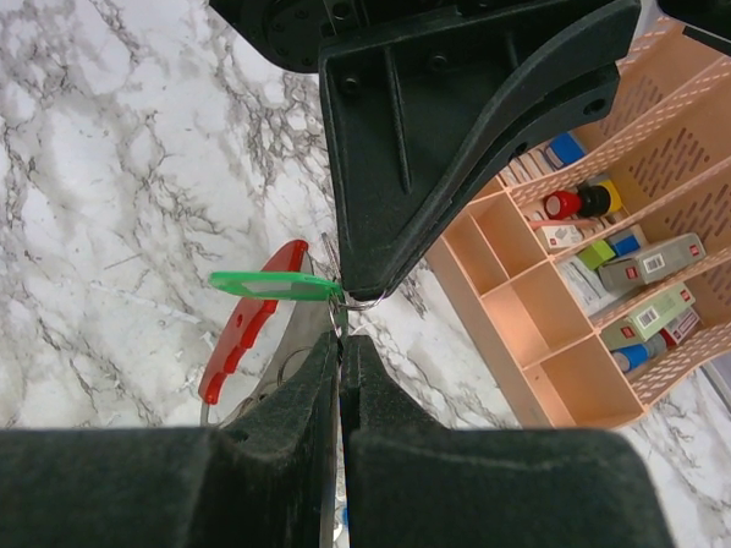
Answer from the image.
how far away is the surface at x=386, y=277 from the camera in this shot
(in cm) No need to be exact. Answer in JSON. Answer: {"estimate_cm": 15}
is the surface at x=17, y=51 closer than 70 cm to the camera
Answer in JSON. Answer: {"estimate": true}
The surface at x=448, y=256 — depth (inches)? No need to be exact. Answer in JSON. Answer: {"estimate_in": 19}
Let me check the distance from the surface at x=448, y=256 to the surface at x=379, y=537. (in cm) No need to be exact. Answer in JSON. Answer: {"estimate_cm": 47}
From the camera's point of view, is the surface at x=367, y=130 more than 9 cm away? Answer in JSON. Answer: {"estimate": true}
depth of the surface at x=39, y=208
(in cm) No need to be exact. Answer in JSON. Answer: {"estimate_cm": 41}
